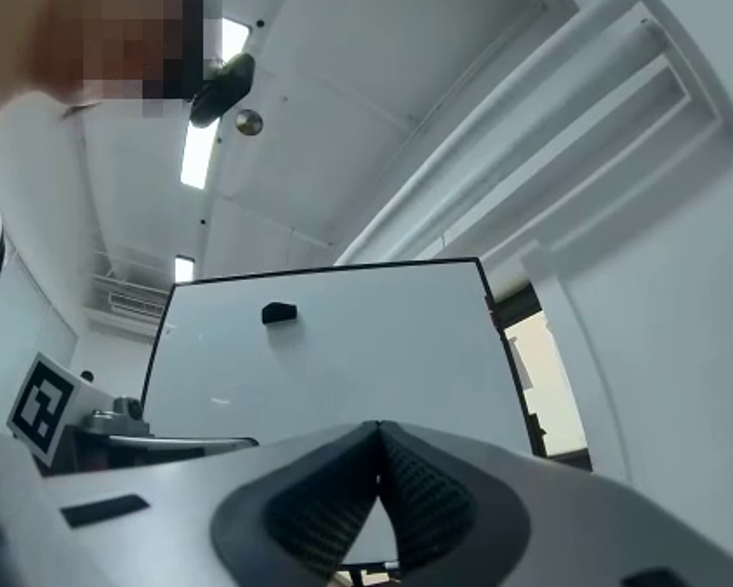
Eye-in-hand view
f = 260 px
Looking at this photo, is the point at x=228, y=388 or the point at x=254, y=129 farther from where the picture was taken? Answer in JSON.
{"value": "point at x=254, y=129"}

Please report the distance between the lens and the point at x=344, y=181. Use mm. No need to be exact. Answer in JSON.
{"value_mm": 2440}

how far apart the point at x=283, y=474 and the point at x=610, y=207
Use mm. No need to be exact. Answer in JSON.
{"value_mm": 1265}

